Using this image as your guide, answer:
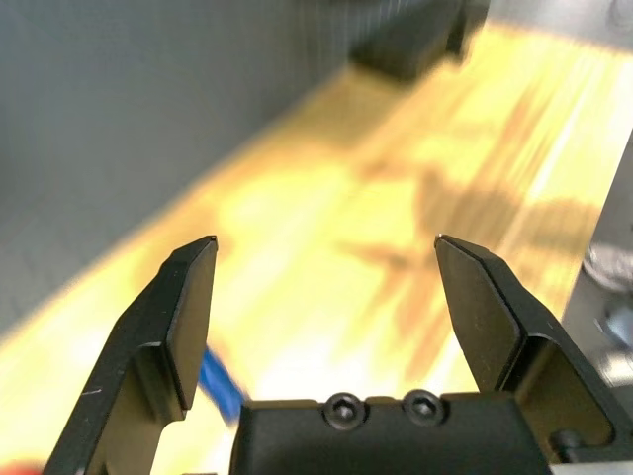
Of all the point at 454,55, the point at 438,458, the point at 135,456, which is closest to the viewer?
the point at 438,458

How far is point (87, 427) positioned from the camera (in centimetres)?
6.2

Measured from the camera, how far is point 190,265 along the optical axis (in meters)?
0.10

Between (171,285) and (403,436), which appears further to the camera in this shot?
(171,285)

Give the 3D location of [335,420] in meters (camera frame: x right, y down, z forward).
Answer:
(0.003, 0.027, 0.058)

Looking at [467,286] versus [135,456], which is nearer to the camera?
[135,456]

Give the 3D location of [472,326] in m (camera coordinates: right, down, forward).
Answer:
(0.042, 0.024, 0.104)

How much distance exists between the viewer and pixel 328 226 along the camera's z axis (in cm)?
31.0

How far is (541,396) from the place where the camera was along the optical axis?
81mm

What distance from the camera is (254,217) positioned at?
316 mm

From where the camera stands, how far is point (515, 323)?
83 millimetres

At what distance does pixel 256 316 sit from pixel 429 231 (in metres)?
0.15

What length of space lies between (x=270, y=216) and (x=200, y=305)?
21.4cm

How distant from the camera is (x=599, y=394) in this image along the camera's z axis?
6.7 cm

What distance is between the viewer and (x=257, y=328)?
0.26 metres

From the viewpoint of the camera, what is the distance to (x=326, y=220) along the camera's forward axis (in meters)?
0.31

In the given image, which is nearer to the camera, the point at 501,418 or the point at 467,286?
the point at 501,418

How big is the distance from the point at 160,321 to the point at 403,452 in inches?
2.19

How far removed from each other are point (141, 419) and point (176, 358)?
13 millimetres

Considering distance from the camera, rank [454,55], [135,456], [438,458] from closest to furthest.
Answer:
[438,458] → [135,456] → [454,55]

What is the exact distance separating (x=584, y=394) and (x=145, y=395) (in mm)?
84

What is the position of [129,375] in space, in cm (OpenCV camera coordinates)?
(-3.5, 2.6, 7.2)
